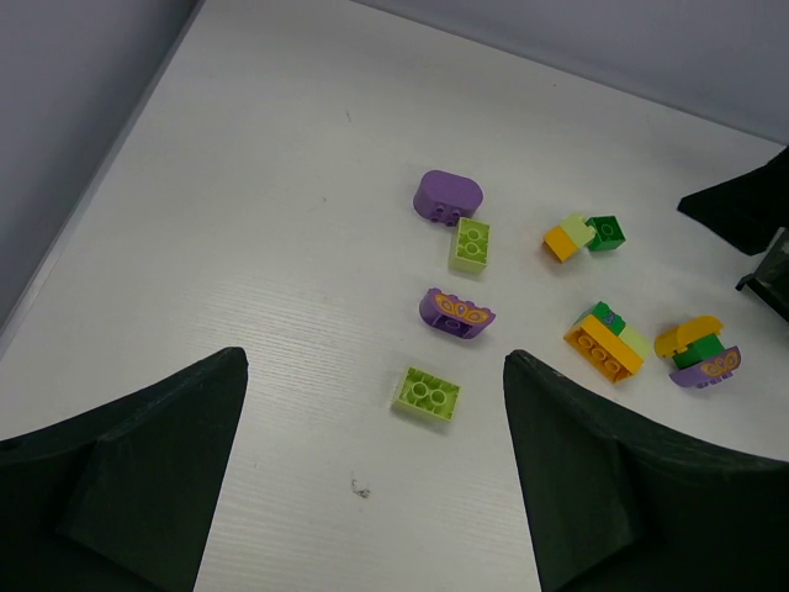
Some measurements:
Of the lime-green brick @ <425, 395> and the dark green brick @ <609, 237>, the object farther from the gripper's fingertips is the dark green brick.
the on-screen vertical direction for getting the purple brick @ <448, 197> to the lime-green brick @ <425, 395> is down
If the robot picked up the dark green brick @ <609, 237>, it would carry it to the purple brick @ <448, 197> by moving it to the left in the frame.
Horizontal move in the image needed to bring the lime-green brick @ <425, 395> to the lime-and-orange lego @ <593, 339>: right.
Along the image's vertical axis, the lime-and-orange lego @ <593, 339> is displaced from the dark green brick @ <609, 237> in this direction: down.
